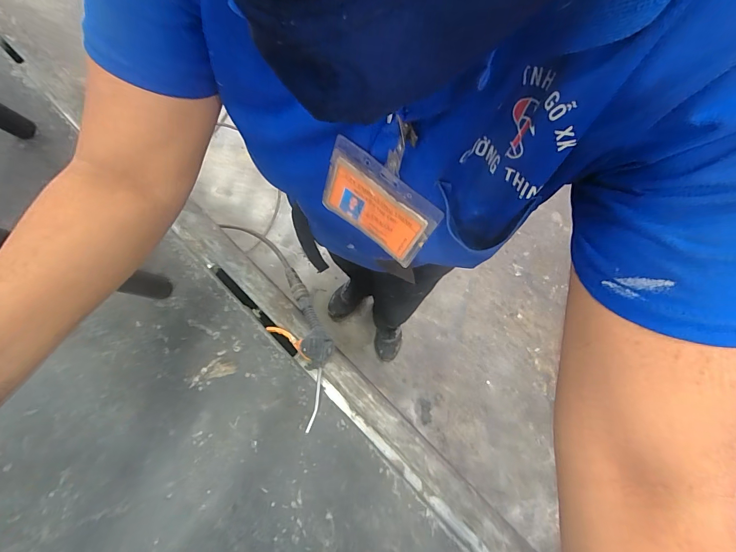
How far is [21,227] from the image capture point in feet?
0.800

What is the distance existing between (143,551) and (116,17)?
680mm

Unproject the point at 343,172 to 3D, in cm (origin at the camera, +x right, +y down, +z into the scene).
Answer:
(-2.0, -8.6, 29.0)

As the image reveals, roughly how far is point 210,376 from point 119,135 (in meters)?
0.438

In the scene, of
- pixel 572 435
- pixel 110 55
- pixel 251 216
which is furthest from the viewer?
pixel 251 216

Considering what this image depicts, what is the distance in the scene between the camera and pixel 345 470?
0.564 meters

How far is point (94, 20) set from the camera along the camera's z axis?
8.79 inches

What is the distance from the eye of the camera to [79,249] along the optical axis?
0.249 meters

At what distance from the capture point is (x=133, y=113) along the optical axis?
0.246 m

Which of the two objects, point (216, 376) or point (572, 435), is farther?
point (216, 376)

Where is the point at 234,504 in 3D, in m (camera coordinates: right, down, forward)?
(-0.209, 0.355, 0.549)

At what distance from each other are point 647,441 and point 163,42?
13.85 inches

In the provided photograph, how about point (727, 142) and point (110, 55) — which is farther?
point (110, 55)

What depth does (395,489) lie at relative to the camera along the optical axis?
0.554m

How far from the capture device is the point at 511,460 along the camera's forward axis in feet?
3.993

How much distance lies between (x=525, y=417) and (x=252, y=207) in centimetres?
130.3

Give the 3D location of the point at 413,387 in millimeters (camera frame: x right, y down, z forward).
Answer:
(165, 403, 1276)

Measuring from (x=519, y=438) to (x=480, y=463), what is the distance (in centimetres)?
16.2

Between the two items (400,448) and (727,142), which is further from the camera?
(400,448)

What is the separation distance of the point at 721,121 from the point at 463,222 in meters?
0.155

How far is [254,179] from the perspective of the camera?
56.46 inches

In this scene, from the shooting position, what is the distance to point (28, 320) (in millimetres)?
232

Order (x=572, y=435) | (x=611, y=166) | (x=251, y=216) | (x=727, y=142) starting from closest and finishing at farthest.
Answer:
(x=727, y=142) < (x=611, y=166) < (x=572, y=435) < (x=251, y=216)
